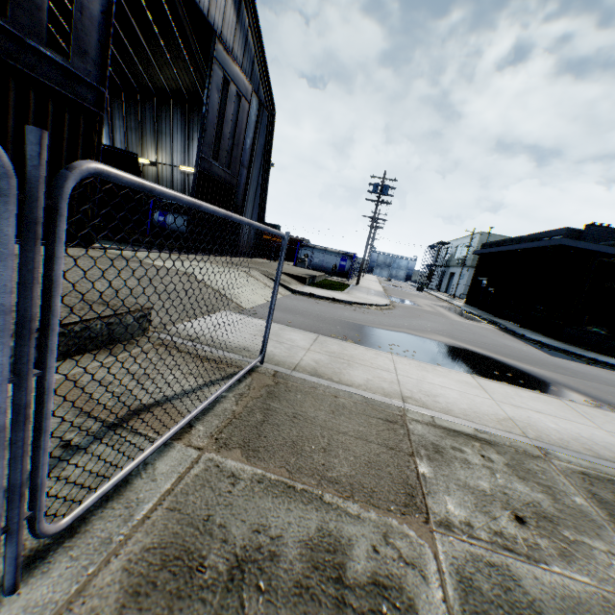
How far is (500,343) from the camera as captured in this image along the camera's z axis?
46.3 ft

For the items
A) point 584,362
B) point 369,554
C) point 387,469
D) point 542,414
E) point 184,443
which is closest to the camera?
point 369,554

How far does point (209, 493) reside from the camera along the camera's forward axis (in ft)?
7.91

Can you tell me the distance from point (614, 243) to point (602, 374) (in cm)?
1476

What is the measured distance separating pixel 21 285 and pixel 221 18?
19650 mm

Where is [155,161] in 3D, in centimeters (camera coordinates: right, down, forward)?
(-1284, -1227, 2592)

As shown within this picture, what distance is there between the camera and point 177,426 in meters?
2.83

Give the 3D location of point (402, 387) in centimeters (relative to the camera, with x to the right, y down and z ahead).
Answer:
(169, 144, 550)

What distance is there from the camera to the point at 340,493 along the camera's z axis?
2709mm

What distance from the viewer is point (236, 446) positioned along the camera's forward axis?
3021mm

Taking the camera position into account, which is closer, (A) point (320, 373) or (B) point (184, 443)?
(B) point (184, 443)

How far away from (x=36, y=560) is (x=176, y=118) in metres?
29.5

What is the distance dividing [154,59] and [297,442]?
28207mm

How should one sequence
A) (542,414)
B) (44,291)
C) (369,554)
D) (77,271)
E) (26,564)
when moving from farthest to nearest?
(77,271)
(542,414)
(369,554)
(26,564)
(44,291)

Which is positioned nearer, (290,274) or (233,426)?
(233,426)

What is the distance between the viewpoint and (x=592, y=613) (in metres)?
2.12

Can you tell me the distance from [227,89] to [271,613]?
805 inches

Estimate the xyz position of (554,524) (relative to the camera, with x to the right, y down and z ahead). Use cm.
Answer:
(234, 205, 291)

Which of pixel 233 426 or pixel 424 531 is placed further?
pixel 233 426

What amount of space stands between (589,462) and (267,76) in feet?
80.6

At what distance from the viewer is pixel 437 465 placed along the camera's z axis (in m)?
3.43

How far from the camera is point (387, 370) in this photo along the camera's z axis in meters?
6.27

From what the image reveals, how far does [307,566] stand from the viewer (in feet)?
6.62
